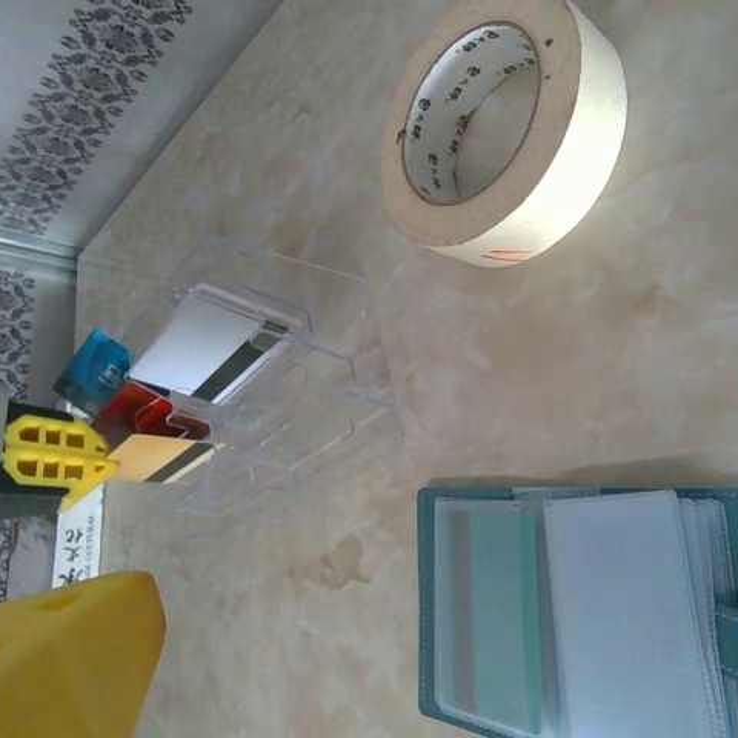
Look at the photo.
With the camera looking straight north, which compass direction, east or west, leads from the teal card seen at <492, 615> toward the gold card seen at <148, 457>?
west
Which way would a fan aimed from the teal card seen at <492, 615> at the gold card seen at <148, 457> push the air, left or right as seen by the camera?
left
Measuring distance in pixels from the image's bottom edge, which of the teal card seen at <492, 615> or the gold card seen at <148, 457> is closer?
the teal card
